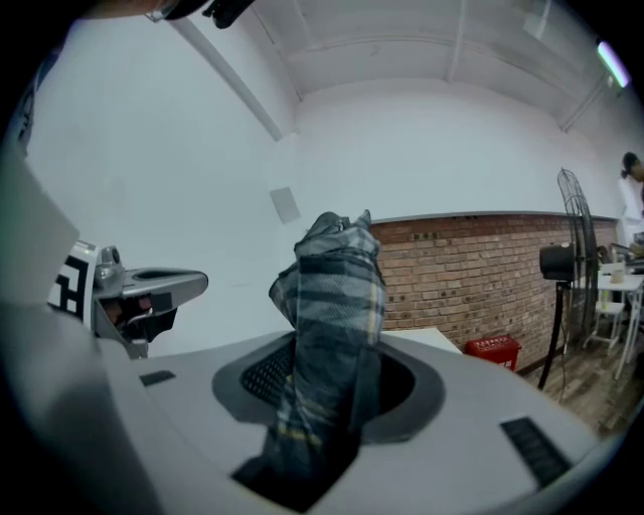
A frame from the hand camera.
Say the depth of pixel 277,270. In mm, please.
Roughly 943mm.

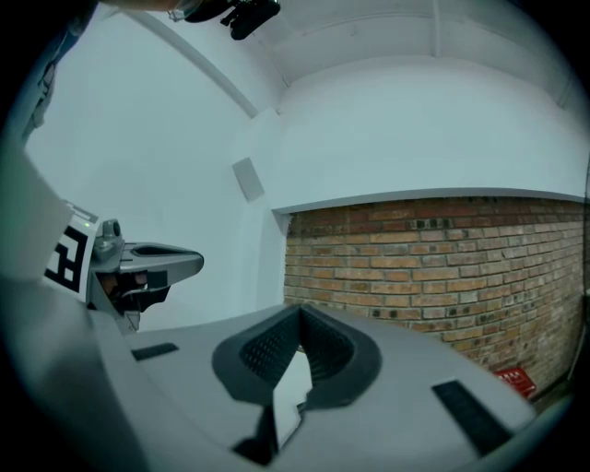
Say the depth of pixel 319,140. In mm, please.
Roughly 729mm.

